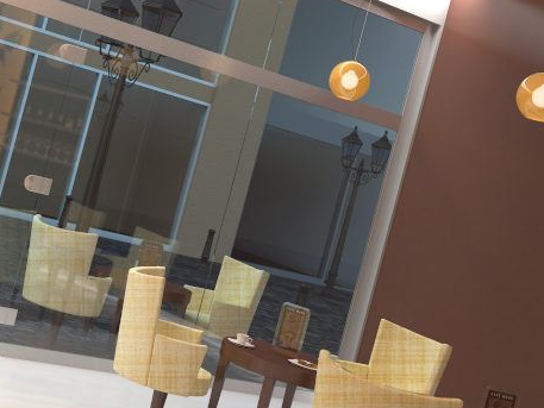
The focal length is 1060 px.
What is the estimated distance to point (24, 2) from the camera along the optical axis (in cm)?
735

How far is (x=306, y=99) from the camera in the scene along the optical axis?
8.90 m

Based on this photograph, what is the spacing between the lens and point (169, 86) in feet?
26.7

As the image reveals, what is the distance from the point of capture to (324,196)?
9177 millimetres

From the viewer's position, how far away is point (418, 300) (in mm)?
9097

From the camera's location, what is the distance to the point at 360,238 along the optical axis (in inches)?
373

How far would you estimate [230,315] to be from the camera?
8.81 meters

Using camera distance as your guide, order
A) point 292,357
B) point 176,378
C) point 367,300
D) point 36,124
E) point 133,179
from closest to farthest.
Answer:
point 176,378, point 292,357, point 36,124, point 133,179, point 367,300

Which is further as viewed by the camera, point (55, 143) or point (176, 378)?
point (55, 143)

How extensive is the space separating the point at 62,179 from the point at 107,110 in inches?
24.7

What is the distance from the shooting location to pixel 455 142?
30.0 feet

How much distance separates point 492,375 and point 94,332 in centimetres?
303

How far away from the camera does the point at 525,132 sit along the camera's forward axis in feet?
28.0

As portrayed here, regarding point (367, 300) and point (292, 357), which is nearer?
point (292, 357)

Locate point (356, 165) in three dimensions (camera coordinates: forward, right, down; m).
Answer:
(9.32, 0.72, -0.33)

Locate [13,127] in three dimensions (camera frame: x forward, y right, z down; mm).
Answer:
(7463, -1861, -547)

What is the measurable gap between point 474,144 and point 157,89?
8.86 ft

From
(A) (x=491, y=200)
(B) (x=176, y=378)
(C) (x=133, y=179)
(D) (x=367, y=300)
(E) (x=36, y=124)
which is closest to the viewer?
(B) (x=176, y=378)

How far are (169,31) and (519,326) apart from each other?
11.3 feet

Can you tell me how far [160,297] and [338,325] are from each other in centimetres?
341

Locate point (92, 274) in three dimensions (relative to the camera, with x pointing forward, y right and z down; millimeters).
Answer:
(8013, -1372, 540)

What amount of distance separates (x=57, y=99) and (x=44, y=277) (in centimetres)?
134

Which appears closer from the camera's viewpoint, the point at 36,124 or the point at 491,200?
the point at 36,124
